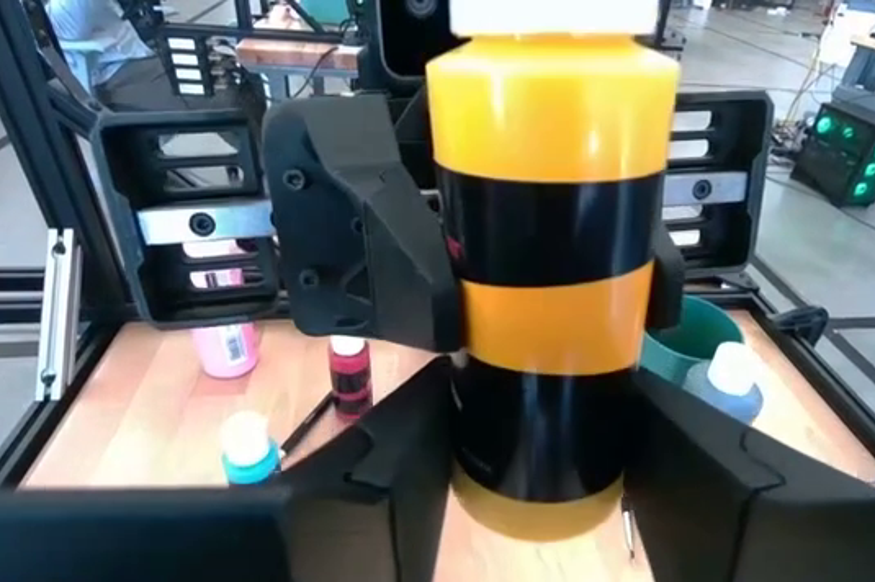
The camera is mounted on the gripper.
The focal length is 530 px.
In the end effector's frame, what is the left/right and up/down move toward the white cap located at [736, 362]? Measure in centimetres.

Right: 15 centimetres and down: 10 centimetres

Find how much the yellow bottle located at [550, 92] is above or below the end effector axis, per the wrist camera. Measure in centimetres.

Up: 6 centimetres

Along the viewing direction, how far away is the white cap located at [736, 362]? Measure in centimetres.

33 centimetres

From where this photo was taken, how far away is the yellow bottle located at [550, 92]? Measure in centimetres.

6 centimetres

